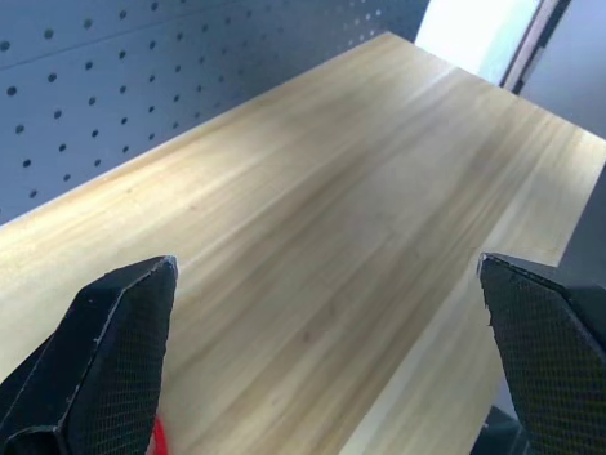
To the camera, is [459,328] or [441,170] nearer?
[459,328]

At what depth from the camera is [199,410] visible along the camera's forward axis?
0.860ft

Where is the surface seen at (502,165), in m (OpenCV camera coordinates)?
(0.190, -0.059, 0.494)

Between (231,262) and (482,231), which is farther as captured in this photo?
(482,231)

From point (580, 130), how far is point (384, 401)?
457mm

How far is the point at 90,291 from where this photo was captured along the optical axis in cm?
7.9

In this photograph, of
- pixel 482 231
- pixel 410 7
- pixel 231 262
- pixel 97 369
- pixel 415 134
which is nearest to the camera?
pixel 97 369

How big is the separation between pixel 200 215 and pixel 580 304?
0.301m

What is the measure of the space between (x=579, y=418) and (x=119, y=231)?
30.3 cm

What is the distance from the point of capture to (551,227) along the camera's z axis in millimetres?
443

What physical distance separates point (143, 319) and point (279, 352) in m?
0.220

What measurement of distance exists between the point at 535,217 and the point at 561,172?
0.098 meters

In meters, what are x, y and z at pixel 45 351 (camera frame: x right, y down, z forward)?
(-0.035, 0.017, 0.067)

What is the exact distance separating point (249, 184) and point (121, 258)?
0.116 m

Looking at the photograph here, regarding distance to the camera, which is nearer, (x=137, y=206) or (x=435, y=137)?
(x=137, y=206)

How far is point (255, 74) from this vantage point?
45.6cm

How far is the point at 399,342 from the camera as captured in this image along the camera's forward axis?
0.320 m

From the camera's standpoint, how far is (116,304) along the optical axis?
0.246 ft

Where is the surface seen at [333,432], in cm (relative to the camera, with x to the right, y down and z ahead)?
(1.6, 11.0, 27.1)

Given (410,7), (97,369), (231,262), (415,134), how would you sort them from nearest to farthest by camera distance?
(97,369) → (231,262) → (415,134) → (410,7)

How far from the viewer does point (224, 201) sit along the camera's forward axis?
370 mm

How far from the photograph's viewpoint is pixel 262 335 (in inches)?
11.83

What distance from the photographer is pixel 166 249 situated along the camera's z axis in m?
0.328
